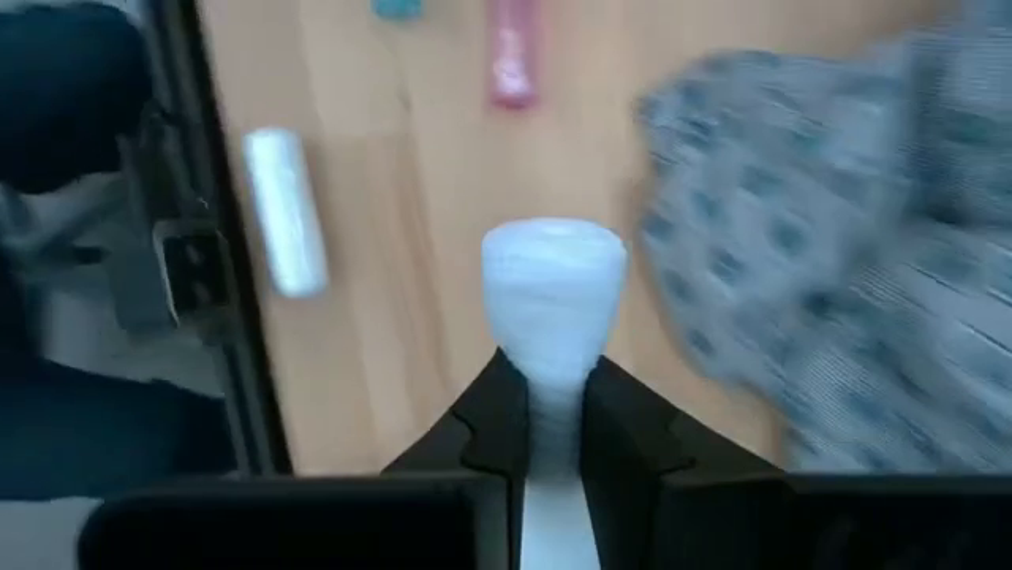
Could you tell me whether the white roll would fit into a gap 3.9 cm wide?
yes

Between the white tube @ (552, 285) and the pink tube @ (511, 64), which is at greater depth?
pink tube

